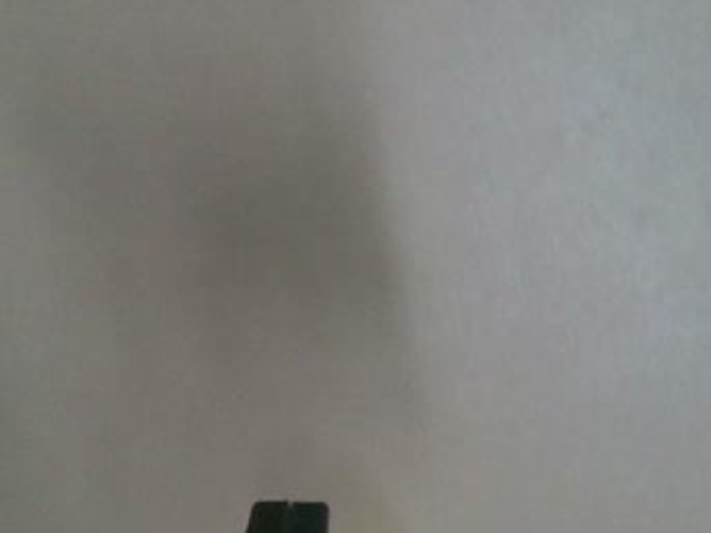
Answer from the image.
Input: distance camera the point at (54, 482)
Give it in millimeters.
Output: Close to 309 mm.
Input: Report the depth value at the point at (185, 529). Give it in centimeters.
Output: Somewhere near 30.4 cm.
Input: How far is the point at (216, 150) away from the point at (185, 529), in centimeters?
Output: About 14.4 cm, straight-line.
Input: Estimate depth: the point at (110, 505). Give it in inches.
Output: Approximately 12.1 in.
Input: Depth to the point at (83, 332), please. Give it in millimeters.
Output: Around 296 mm.
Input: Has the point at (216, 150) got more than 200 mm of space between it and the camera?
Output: yes
